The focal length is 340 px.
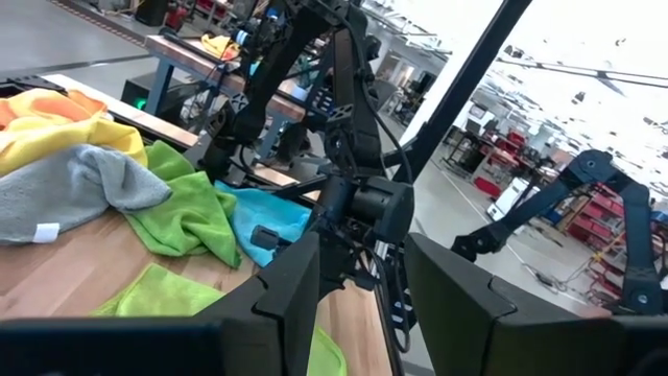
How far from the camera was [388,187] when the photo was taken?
421 millimetres

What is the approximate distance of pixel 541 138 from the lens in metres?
4.803

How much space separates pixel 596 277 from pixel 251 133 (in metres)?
5.300

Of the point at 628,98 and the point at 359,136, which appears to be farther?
the point at 628,98

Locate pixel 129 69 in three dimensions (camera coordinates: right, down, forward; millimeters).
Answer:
(-2081, -1227, 3374)

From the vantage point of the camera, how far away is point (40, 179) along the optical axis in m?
0.414

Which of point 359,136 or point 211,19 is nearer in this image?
point 359,136

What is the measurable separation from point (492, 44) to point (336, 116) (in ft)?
1.123

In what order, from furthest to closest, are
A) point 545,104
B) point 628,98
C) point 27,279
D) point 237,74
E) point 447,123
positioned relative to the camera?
point 545,104 > point 628,98 > point 237,74 > point 447,123 > point 27,279

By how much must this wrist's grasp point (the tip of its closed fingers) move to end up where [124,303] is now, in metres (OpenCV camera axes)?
(-0.244, 0.105, 0.261)

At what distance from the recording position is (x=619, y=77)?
3.914 metres

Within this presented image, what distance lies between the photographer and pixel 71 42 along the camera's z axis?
10.803ft

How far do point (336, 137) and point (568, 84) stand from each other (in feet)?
16.528

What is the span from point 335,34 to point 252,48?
1.259m

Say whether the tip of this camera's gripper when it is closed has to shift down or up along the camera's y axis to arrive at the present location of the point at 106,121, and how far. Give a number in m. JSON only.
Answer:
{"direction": "up", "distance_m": 0.125}

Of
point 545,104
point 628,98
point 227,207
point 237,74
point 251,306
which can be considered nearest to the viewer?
point 251,306

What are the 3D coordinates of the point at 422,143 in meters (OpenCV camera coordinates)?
(0.170, -0.094, 0.669)

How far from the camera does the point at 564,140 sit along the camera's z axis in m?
4.633

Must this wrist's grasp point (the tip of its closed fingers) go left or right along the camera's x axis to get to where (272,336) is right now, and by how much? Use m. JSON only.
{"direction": "left", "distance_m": 0.020}

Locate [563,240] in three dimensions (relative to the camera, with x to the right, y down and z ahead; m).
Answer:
(3.419, 0.745, 5.056)

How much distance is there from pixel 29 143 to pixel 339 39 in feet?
1.398

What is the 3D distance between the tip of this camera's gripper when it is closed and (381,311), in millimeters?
519

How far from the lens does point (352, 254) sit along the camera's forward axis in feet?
1.383

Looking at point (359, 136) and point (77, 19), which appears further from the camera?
point (77, 19)

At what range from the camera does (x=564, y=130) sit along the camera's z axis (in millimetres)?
4561

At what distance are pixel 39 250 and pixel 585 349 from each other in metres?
0.499

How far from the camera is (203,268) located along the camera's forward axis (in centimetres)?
47.3
